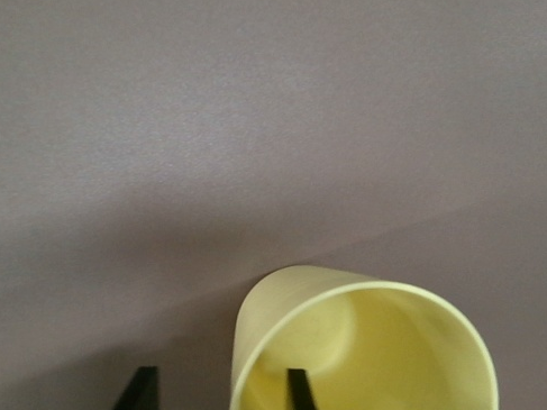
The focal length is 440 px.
range to the spot at column 354, row 6 ... 194 millimetres.
the spot at column 462, row 248 camera distance ... 208 millimetres.
viewer distance to the spot at column 455, row 211 ... 209 millimetres.
true distance the spot at column 462, row 248 to the spot at column 545, row 328 ... 63 millimetres.
